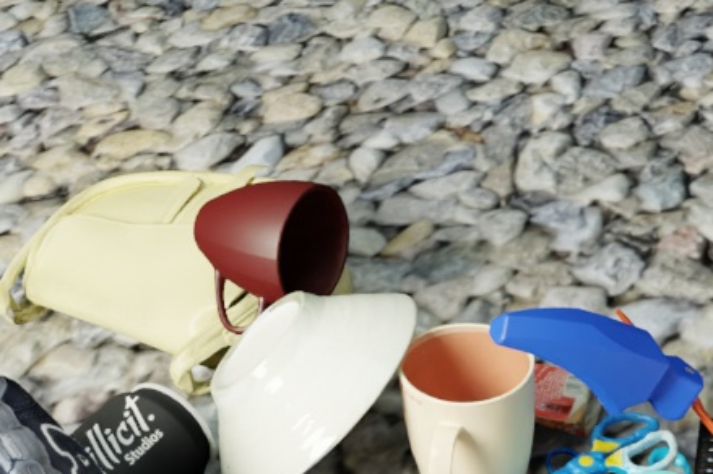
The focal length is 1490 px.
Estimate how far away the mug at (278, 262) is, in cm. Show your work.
Endpoints: (194, 240), (349, 240)
Actual span ~ 10.6 cm
Apparent span = 349 - 194 = 155 px
Depth = focal length * actual span / apparent span = 1490 * 10.6 / 155 = 101.9 cm
